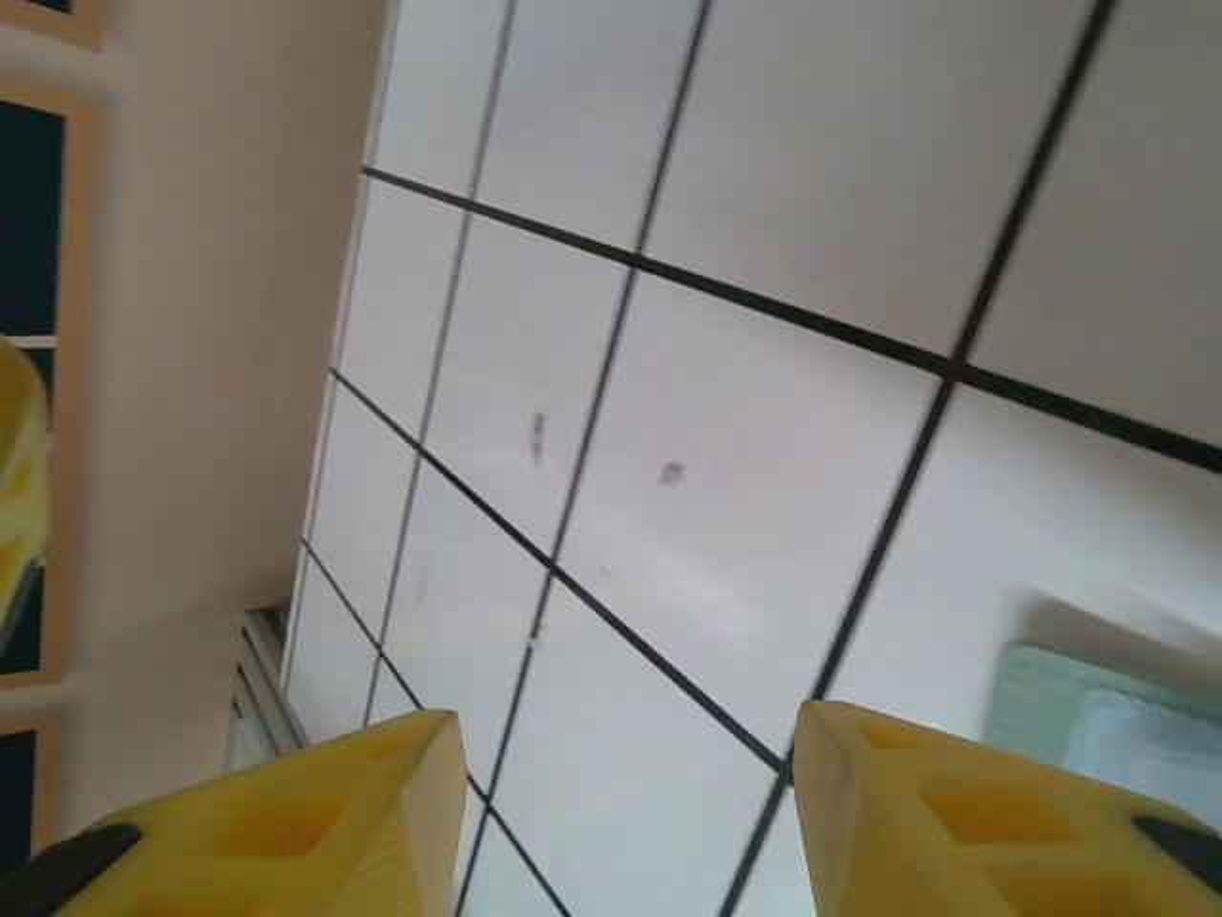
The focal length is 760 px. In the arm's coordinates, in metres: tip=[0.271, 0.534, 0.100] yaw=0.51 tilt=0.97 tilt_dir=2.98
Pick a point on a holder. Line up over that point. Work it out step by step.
Holder: at (1117, 717)
Spot straight below the gripper: (954, 656)
Offset right in the picture ≈ 0.027 m
Offset up in the picture ≈ -0.006 m
Picture right, in the arm's axes = (cos(yaw), sin(yaw)) = (cos(0.51), sin(0.51)) = (0.873, 0.488)
Picture up, in the arm's axes = (-sin(yaw), cos(yaw)) = (-0.488, 0.873)
Move = offset right × picture right + offset up × picture up = 0.027 × (0.873, 0.488) + (-0.006) × (-0.488, 0.873) = (0.026, 0.008) m
New position = tip + move = (0.271, 0.534) + (0.026, 0.008) = (0.297, 0.542) m
Distance to move = √(0.026² + 0.008²) = 0.027 m
Lined up before moving (within 0.02 m)? 0.027 ≥ 0.02, so no
